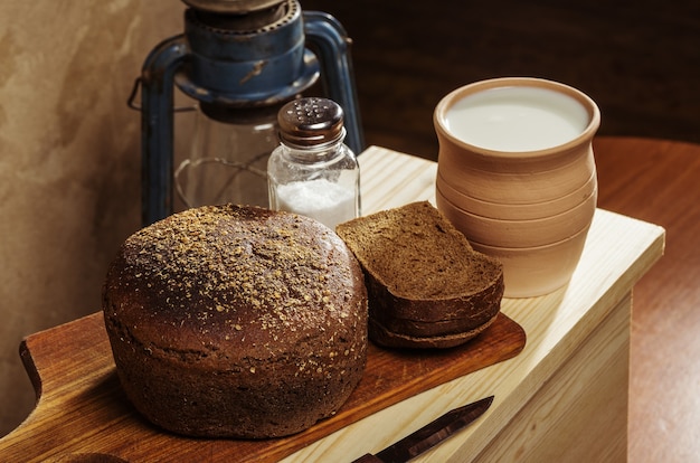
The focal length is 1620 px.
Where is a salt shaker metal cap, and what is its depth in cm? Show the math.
Position in the image: (311, 122)
Endpoints: (278, 123), (342, 121)
Size in the image = √((342 − 278)² + (123 − 121)²) = 64 px
Physical size ≈ 3.9 cm
Depth = focal length × physical size ÷ size in the image = 1620 × 3.9 ÷ 64 = 98.7 cm
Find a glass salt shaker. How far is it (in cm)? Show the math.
Position in the image: (314, 163)
Endpoints: (303, 98), (325, 225)
Size in the image = √((325 − 303)² + (225 − 98)²) = 129 px
Physical size ≈ 8.1 cm
Depth = focal length × physical size ÷ size in the image = 1620 × 8.1 ÷ 129 = 101.7 cm
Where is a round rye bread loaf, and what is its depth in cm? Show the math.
Position in the image: (235, 322)
Endpoints: (103, 311), (365, 331)
Size in the image = √((365 − 103)² + (331 − 311)²) = 263 px
Physical size ≈ 14.7 cm
Depth = focal length × physical size ÷ size in the image = 1620 × 14.7 ÷ 263 = 90.5 cm
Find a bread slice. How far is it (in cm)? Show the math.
Position in the image: (423, 277)
Endpoints: (353, 219), (481, 331)
Size in the image = √((481 − 353)² + (331 − 219)²) = 170 px
Physical size ≈ 10.2 cm
Depth = focal length × physical size ÷ size in the image = 1620 × 10.2 ÷ 170 = 97.2 cm
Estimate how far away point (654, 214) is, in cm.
135.4
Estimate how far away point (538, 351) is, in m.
0.982
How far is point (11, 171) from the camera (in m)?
1.338
